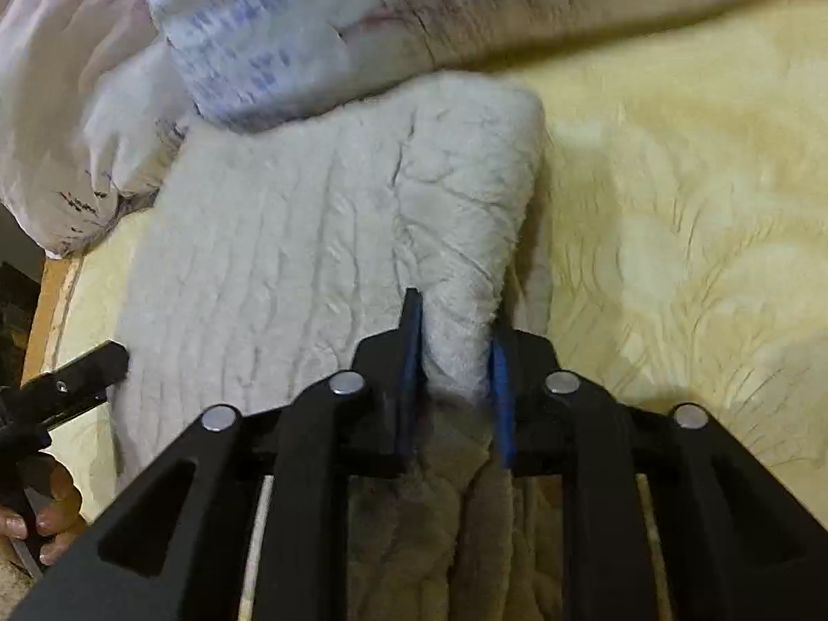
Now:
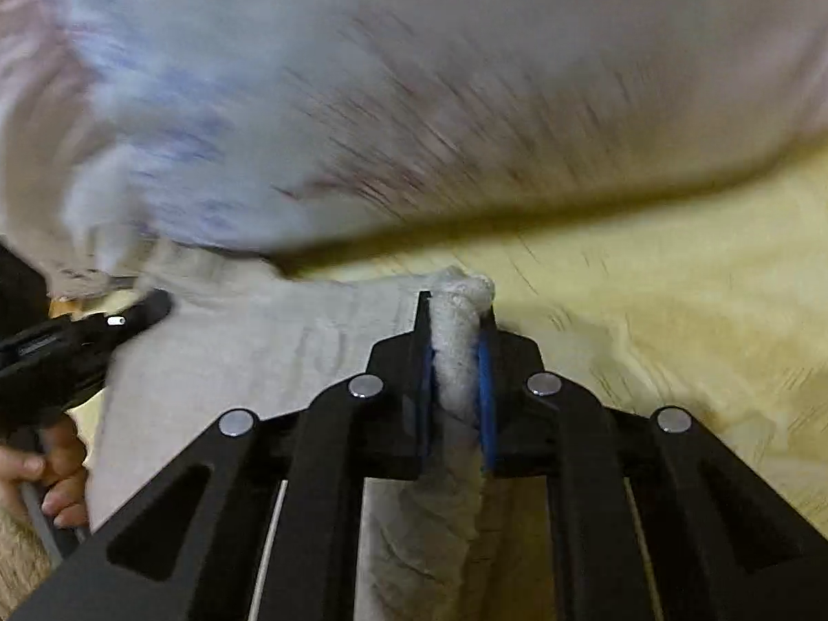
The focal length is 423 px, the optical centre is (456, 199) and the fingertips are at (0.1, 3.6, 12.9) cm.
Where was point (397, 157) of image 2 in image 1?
out of view
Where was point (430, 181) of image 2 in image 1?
[465, 8]
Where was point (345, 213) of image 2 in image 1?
[387, 50]
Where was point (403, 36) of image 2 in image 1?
out of view
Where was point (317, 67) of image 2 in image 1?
out of view
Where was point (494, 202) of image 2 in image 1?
[510, 29]
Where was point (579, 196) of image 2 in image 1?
[574, 28]
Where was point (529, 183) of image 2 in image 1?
[538, 8]
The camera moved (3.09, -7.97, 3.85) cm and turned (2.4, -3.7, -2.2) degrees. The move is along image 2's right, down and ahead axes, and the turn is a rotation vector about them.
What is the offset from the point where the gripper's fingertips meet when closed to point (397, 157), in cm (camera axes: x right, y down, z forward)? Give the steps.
In image 1: out of view, so can't triangulate
Estimated depth ≈ 15.1 cm
Right of the camera = (x - centre x) · depth / focal length = (397 - 456) · 15.1 / 423 = -2.1 cm
Down from the camera = (y - centre y) · depth / focal length = (157 - 199) · 15.1 / 423 = -1.5 cm
From the fingertips = (right, down, depth) - fingertips = (-2.1, -1.5, 15.1) - (0.1, 3.6, 12.9) = (-2.2, -5.1, 2.2) cm
Between the fingers? no
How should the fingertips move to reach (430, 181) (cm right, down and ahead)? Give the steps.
In image 1: (465, 8)
Lens distortion: too large to triangulate
Estimated depth ≈ 16.2 cm
Right of the camera = (x - centre x) · depth / focal length = (430 - 456) · 16.2 / 423 = -1.0 cm
Down from the camera = (y - centre y) · depth / focal length = (181 - 199) · 16.2 / 423 = -0.7 cm
From the fingertips = (right, down, depth) - fingertips = (-1.0, -0.7, 16.2) - (0.1, 3.6, 12.9) = (-1.1, -4.3, 3.3) cm
Between the fingers? no
